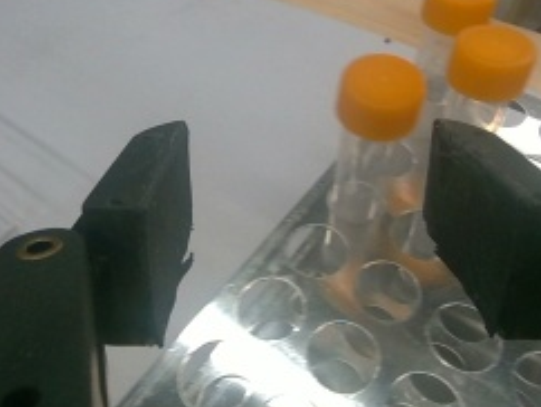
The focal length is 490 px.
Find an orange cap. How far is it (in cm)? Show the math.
Location: (381, 95)
Edges: (338, 97), (423, 97)
Apparent size = 423 - 338 = 85 px
Physical size ≈ 2.0 cm
Depth = focal length · physical size / apparent size = 490 · 2.0 / 85 = 11.5 cm
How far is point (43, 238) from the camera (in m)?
0.071
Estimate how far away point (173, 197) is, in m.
0.090
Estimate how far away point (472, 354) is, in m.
0.127
